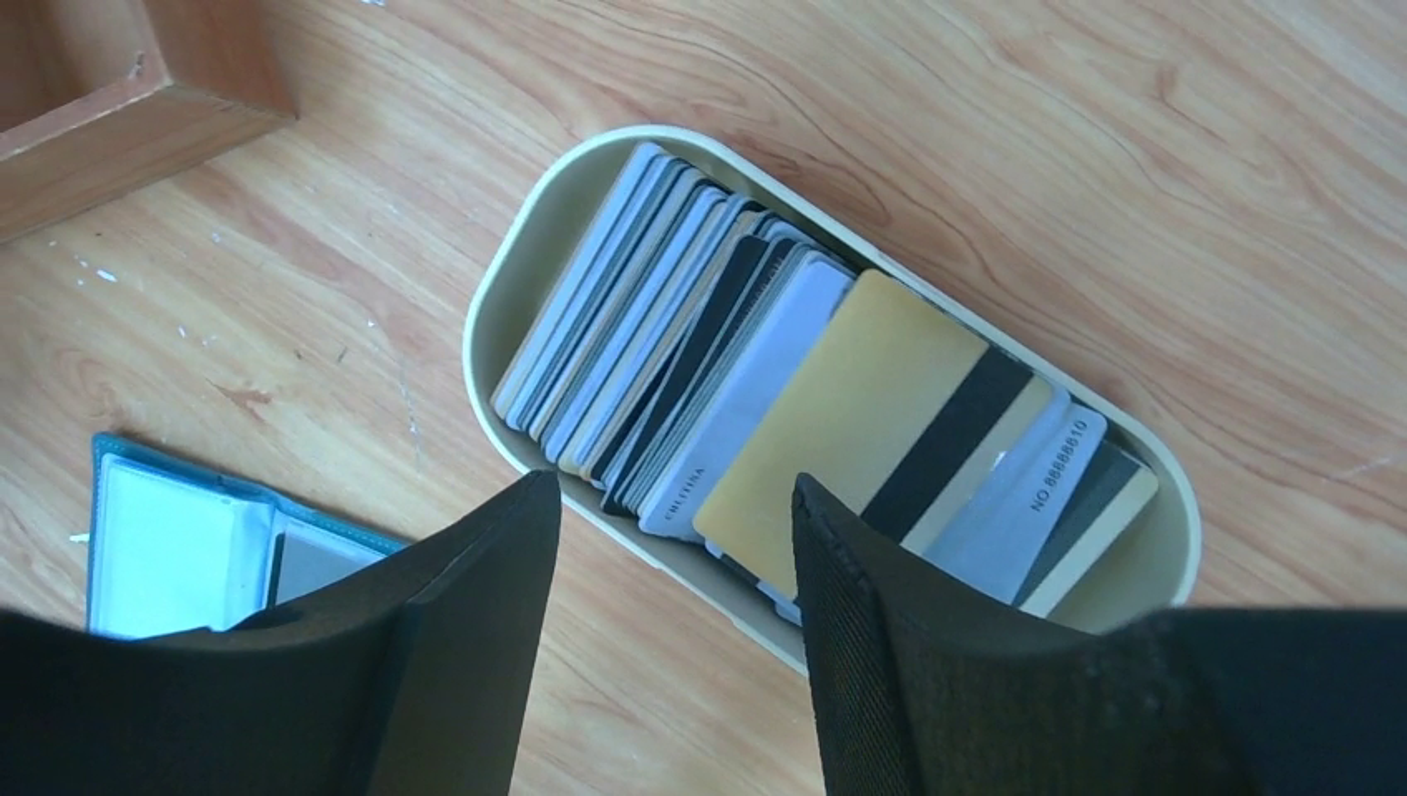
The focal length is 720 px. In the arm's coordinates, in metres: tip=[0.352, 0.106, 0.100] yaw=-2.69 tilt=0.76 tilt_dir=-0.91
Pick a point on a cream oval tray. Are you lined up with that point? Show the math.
Cream oval tray: at (1140, 579)
Spot straight below the gripper: (706, 448)
Offset right in the picture ≈ 0.109 m
Offset up in the picture ≈ -0.030 m
Picture right, in the arm's axes = (cos(yaw), sin(yaw)) = (cos(-2.69), sin(-2.69)) = (-0.900, -0.436)
Picture up, in the arm's axes = (-sin(yaw), cos(yaw)) = (0.436, -0.900)
Move = offset right * picture right + offset up * picture up = 0.109 * (-0.900, -0.436) + (-0.030) * (0.436, -0.900) = (-0.111, -0.021) m
New position = tip + move = (0.352, 0.106) + (-0.111, -0.021) = (0.241, 0.085) m
Distance to move = sqrt((-0.111)^2 + (-0.021)^2) = 0.113 m
Lined up (within 0.02 m)? 0.113 >= 0.02, so no
